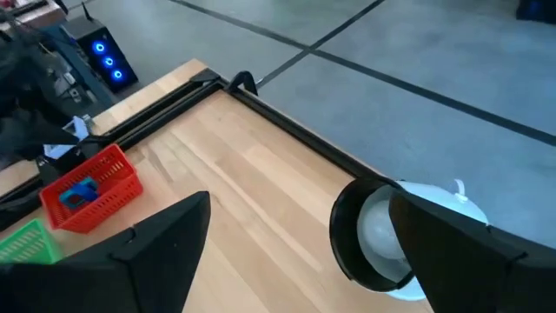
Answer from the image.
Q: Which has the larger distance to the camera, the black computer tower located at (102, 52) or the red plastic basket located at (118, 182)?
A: black computer tower
